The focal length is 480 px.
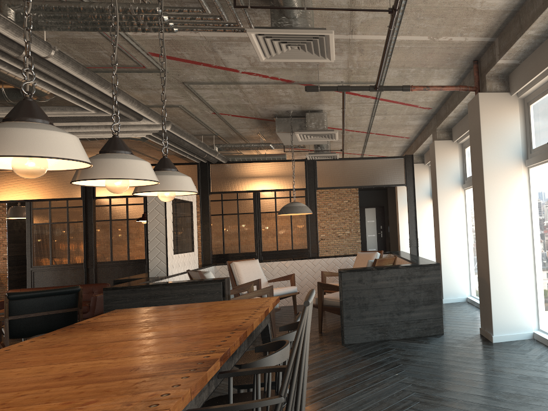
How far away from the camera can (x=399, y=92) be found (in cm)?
634

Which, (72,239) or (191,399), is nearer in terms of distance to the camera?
(191,399)

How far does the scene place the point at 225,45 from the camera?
499 centimetres

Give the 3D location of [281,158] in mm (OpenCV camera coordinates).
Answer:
(169, -989, 10586)

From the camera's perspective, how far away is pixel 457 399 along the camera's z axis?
325 cm

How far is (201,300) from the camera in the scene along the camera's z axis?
5640mm

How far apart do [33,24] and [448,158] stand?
5505mm

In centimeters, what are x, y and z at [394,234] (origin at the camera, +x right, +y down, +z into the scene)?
(388, 96, 1570)

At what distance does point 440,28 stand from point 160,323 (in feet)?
10.9

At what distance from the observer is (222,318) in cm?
309

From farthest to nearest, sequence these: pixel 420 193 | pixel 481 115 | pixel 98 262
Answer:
pixel 98 262 → pixel 420 193 → pixel 481 115

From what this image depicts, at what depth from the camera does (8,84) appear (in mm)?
5301

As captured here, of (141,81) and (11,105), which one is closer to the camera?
(141,81)

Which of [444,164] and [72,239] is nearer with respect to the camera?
[444,164]

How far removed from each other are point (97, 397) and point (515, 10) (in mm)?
3963

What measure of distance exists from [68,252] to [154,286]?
20.5 ft

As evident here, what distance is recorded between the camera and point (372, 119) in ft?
26.1

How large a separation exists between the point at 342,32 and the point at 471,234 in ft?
13.8

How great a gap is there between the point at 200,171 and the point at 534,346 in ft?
23.7

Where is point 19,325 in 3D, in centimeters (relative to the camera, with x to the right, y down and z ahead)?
(-276, 138, 678)

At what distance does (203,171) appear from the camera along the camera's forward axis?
10.0 metres

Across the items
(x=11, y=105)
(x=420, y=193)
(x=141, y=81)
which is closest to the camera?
(x=141, y=81)

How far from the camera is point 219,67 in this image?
18.5ft
